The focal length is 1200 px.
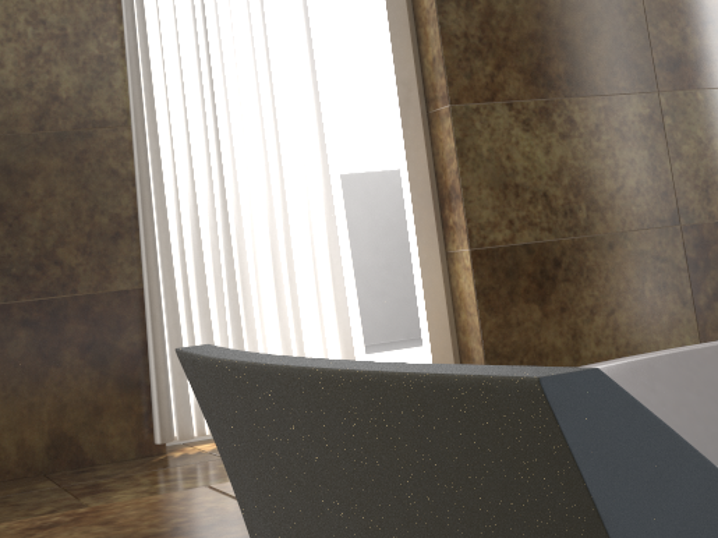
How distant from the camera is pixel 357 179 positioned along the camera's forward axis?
571 cm

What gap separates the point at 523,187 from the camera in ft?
10.1

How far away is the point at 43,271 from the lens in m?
2.57

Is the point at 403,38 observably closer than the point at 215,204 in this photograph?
No

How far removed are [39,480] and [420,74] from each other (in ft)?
4.48

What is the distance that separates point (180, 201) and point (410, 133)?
0.67 m

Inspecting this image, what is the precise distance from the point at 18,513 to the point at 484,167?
1427 millimetres

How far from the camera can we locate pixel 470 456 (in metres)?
0.34

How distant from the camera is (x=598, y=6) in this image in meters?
3.19

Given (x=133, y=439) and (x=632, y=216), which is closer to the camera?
(x=133, y=439)

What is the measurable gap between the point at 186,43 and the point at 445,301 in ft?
3.05

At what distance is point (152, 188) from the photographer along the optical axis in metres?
2.67

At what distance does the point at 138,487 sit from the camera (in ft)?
7.48

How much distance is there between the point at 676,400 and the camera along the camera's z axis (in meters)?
1.51

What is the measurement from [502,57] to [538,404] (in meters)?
2.84

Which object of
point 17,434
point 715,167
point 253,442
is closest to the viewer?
point 253,442

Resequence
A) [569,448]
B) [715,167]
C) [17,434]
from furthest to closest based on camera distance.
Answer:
[715,167]
[17,434]
[569,448]

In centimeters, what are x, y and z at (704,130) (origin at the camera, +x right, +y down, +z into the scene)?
(93, -38, 331)

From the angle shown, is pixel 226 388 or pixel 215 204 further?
pixel 215 204

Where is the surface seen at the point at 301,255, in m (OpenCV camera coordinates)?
(-0.13, -0.03, 2.81)

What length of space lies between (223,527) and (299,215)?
1.63 metres

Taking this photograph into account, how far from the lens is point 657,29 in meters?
3.26

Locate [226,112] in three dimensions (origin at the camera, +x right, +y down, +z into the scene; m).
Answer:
(-0.30, -0.35, 2.71)
